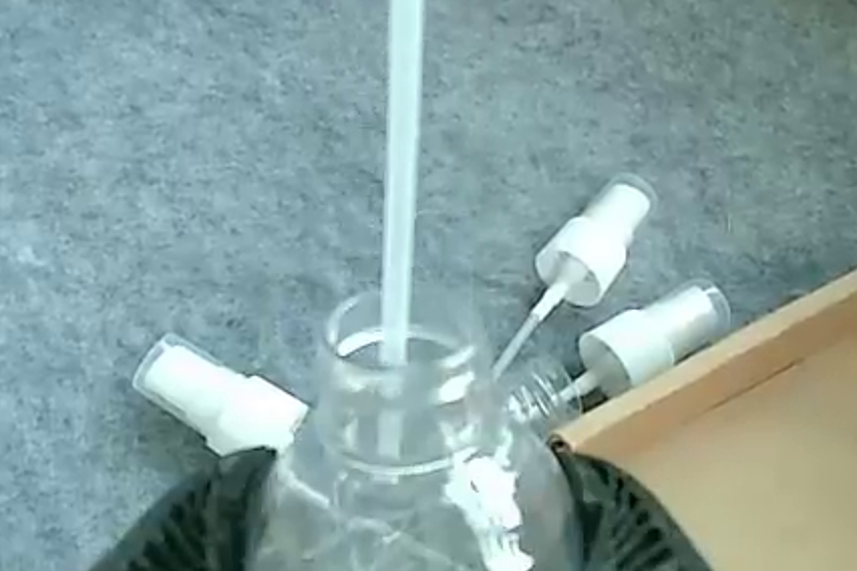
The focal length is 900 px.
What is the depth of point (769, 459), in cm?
25.6
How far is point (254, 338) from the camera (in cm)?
25.8
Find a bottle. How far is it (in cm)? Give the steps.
Position in the image: (415, 551)
Opposite edges: (254, 537), (578, 537)
Apparent span = 578 − 254 = 324 px
Physical span ≈ 4.0 cm
Distance from the camera = focal length × physical span / apparent span = 900 × 4.0 / 324 = 11.1 cm
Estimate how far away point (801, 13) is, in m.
0.36
